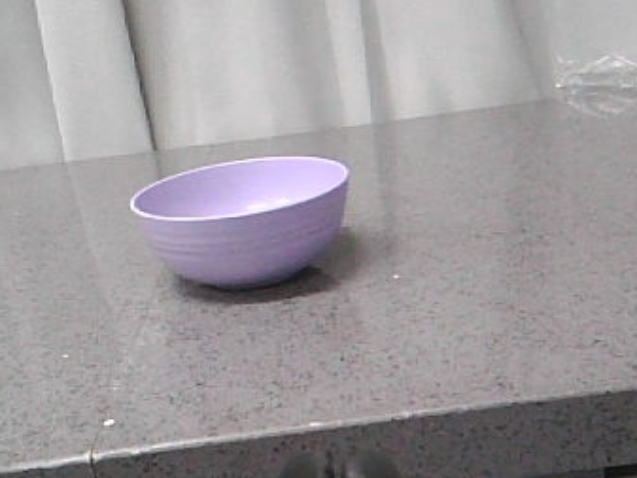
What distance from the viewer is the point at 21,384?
1.591 ft

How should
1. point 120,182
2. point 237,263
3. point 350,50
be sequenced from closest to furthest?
point 237,263, point 120,182, point 350,50

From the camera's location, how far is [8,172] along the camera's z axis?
1009 millimetres

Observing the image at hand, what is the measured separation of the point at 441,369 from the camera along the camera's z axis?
438 mm

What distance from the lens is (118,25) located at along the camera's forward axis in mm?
976

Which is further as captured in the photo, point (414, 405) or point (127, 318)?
point (127, 318)

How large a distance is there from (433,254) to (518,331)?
133mm

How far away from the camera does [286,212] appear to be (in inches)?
20.63

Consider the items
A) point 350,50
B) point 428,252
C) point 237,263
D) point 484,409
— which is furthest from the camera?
point 350,50

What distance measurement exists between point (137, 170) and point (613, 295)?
56.5 centimetres

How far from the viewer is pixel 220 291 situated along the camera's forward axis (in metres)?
0.575

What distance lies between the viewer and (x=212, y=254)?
0.533 m

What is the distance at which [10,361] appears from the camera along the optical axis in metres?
0.517

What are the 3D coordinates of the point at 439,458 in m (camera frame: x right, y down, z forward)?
(0.053, 0.096, 0.409)

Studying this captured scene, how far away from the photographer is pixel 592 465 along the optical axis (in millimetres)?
412

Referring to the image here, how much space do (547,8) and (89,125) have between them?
1.638 feet

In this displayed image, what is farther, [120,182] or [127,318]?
[120,182]

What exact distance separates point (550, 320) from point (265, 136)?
1.966ft

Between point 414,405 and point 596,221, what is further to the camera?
point 596,221

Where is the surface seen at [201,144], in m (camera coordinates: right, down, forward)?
(-0.126, -0.101, 1.029)

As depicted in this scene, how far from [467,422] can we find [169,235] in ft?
0.704

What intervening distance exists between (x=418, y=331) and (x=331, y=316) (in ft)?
0.184

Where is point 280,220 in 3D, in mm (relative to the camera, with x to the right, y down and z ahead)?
(-21, -10, 525)
